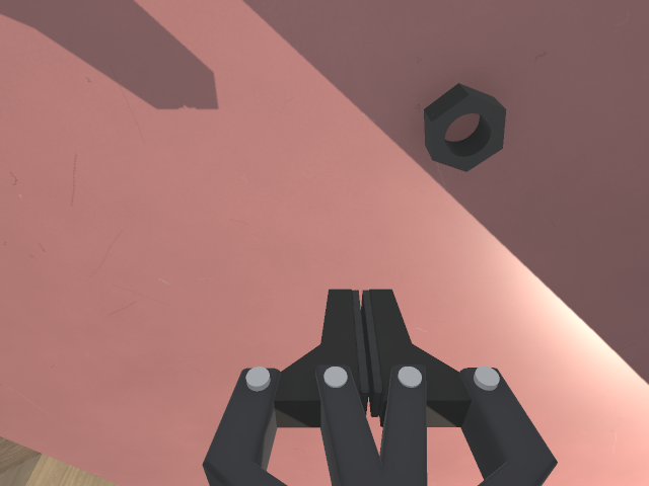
the nut at x=474, y=143 separation from fingertips: 5.6cm
tool tip to the point at x=89, y=296 along axis: 4.0cm
left/right shift for the point at x=201, y=209: 5.0cm left
distance, fingertips to the point at x=442, y=250: 5.4cm
the point at x=201, y=209 distance along gripper axis: 4.0cm
the point at x=89, y=296 left-right relation to gripper: Left
